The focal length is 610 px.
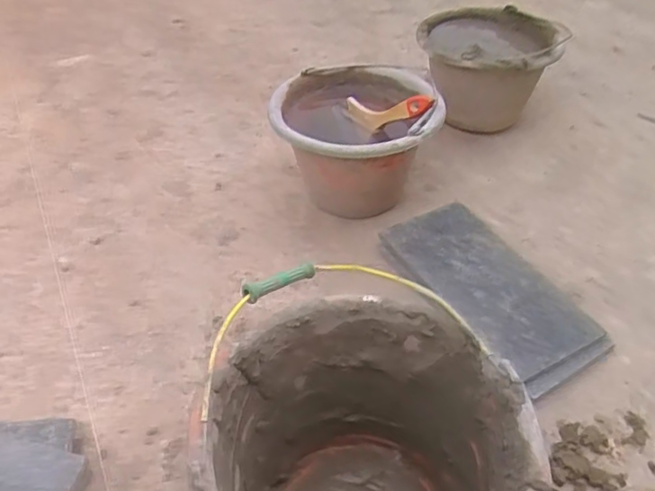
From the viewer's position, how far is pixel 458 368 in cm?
55.5

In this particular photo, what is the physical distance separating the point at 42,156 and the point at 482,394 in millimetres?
866

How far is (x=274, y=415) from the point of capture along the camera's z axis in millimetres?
601

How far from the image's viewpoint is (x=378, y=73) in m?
0.979

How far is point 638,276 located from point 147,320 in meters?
0.690

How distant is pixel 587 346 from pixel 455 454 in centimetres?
27.4

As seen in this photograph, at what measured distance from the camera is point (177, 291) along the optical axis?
33.59 inches

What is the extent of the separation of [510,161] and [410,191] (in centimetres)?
20.9

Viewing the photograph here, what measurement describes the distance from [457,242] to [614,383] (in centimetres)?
27.6

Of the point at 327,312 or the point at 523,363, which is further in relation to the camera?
the point at 523,363

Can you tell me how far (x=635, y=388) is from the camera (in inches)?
28.86

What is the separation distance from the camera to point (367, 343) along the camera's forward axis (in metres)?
0.597

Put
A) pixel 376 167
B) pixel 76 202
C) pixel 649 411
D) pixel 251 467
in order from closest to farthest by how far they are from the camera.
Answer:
pixel 251 467, pixel 649 411, pixel 376 167, pixel 76 202

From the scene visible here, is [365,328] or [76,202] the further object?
[76,202]

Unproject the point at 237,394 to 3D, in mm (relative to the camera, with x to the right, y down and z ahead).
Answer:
(-80, 131, 537)

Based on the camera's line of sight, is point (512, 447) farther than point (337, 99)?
No

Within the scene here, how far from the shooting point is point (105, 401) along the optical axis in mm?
717

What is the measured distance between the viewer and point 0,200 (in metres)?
0.984

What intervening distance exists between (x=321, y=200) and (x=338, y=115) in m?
0.152

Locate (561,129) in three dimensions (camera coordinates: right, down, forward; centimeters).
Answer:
(44.0, -21.7, 114.4)

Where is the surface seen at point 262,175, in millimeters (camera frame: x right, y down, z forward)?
(-110, -118, 1031)

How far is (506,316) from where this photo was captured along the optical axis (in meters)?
0.785

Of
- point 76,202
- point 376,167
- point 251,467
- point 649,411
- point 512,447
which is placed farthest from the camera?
point 76,202
